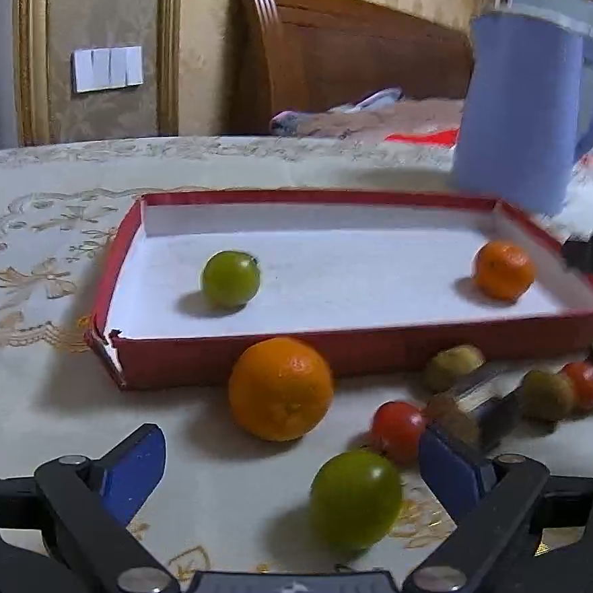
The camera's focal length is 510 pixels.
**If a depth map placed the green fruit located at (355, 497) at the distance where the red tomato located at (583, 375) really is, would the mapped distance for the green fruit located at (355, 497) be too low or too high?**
Too high.

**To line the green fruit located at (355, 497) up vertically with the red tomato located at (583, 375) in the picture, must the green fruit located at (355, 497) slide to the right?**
Yes.

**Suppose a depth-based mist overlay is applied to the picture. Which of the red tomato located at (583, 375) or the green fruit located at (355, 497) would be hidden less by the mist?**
The green fruit.

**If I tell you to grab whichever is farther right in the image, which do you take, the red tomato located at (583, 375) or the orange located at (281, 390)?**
The red tomato.

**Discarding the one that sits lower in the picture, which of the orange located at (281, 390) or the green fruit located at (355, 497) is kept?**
The orange.

